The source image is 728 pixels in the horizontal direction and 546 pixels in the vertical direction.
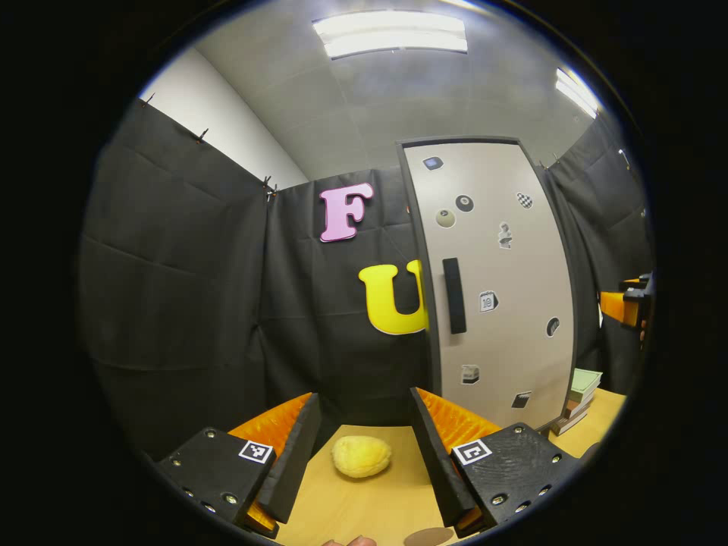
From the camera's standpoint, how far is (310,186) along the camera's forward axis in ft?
4.14

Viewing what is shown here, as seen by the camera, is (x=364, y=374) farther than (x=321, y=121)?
No

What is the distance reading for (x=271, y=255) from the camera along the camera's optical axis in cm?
117.2

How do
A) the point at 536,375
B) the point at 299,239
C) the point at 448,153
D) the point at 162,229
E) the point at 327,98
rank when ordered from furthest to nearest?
the point at 327,98, the point at 299,239, the point at 162,229, the point at 448,153, the point at 536,375

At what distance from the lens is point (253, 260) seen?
45.21 inches

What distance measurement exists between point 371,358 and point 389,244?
0.54 metres

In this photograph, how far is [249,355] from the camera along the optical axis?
0.95m

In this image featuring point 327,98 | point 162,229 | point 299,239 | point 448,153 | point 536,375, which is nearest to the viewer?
point 536,375

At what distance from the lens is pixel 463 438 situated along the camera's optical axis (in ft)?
0.28

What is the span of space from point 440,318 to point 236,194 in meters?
1.28

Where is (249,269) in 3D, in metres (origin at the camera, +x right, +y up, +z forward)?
(-0.569, 0.020, 1.100)

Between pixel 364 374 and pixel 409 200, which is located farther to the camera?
pixel 364 374

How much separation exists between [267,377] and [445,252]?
3.261ft

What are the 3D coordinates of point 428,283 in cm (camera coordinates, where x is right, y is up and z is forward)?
(13.1, -2.5, 47.3)

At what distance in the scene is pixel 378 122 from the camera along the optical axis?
2.06 metres

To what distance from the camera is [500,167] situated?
1.592 feet

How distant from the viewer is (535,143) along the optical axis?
1880 millimetres

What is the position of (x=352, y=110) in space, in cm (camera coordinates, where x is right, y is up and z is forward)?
(-11.7, 184.8, 188.9)

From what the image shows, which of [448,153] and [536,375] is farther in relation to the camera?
[448,153]

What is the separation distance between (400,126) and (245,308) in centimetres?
241.6

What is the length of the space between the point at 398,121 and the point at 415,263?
2054mm

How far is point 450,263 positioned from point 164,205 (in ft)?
3.59

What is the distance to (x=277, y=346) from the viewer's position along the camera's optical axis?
1006 millimetres
